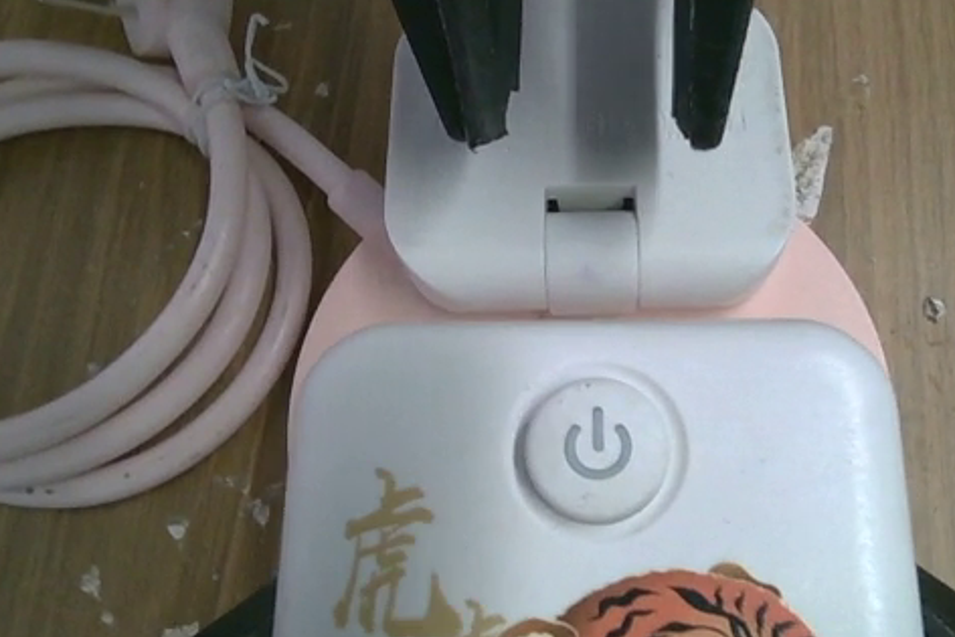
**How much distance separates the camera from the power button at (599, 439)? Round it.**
0.07 m

